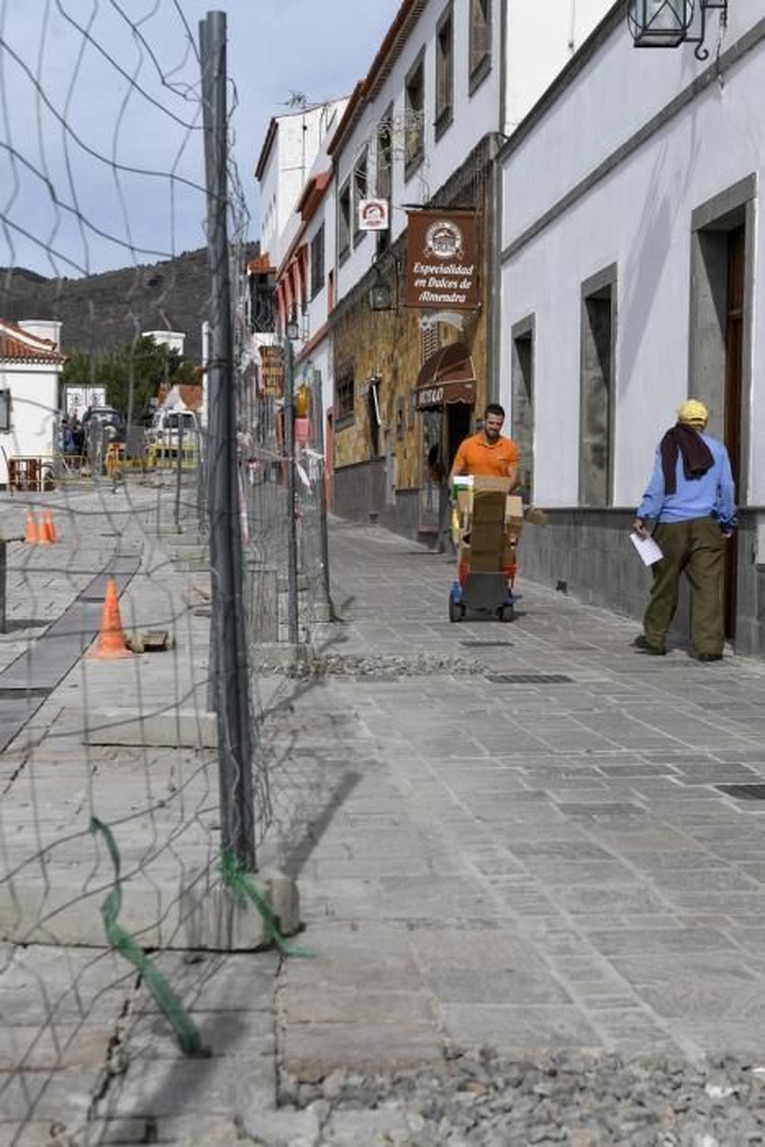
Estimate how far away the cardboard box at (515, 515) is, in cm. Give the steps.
Edge pixels: (514, 495), (514, 534)
True size ≈ 31.8 cm
Apparent size = 534 − 495 = 39 px
Focal length ≈ 1490 px
Distance from the camera = focal length × true size / apparent size = 1490 × 31.8 / 39 = 1214.9 cm
